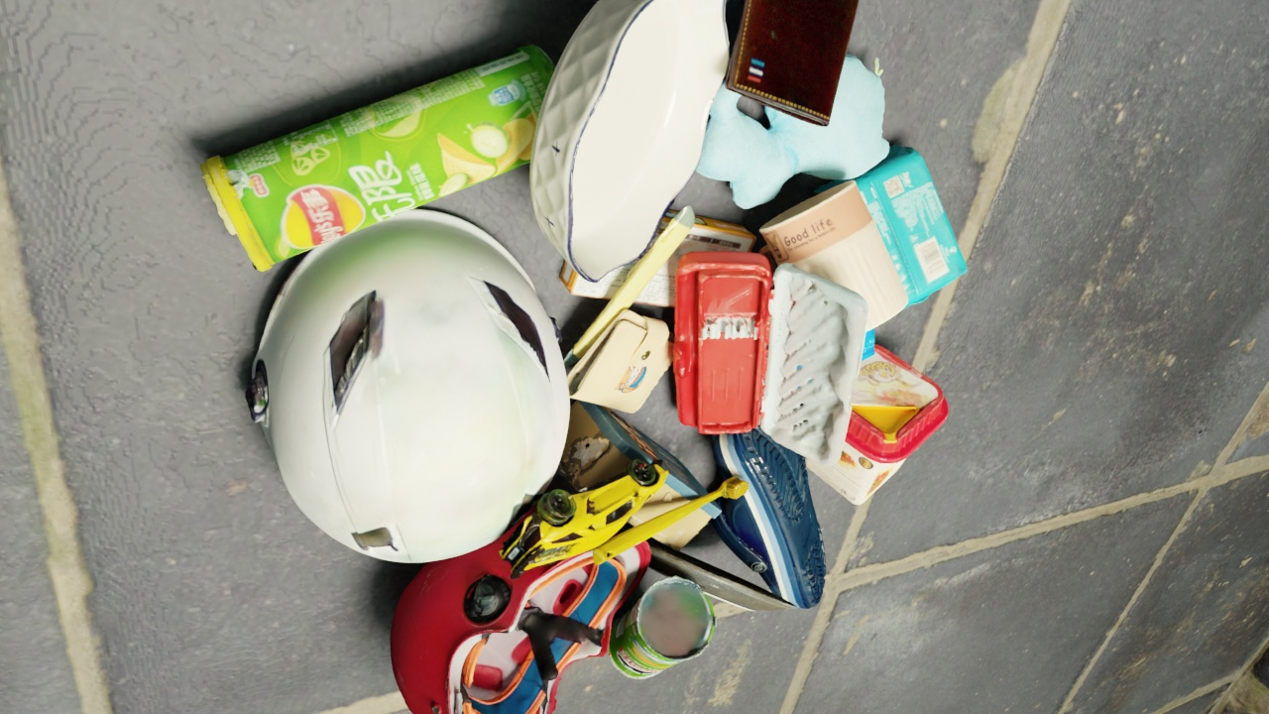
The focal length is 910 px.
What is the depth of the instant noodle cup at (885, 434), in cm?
90.5
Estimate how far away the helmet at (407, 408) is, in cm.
63.8
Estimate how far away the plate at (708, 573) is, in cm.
86.9
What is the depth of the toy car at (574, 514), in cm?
68.2
